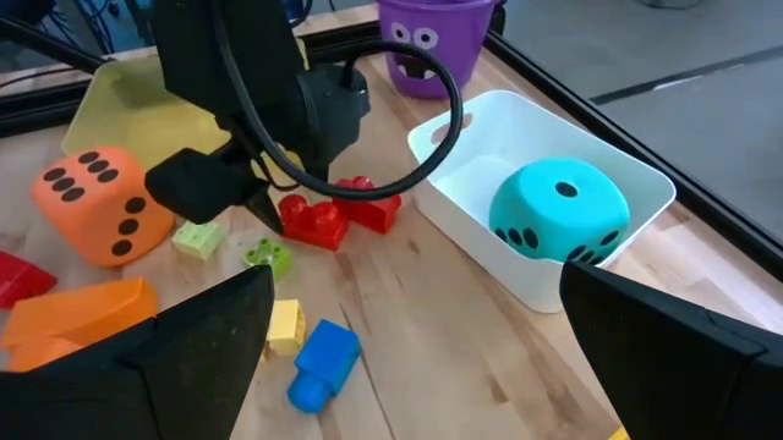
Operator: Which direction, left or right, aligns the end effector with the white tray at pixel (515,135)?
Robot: Right
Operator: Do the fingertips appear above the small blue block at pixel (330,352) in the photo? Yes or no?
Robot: Yes
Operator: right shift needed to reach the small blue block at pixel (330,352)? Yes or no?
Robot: No
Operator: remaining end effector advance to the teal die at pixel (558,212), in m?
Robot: 0.178m
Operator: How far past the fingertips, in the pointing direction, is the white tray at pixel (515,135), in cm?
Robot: 34.3cm
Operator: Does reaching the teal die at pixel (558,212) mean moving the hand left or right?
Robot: Right
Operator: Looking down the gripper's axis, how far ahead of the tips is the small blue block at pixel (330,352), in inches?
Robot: 5.3in
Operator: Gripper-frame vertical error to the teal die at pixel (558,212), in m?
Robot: Down by 0.043m
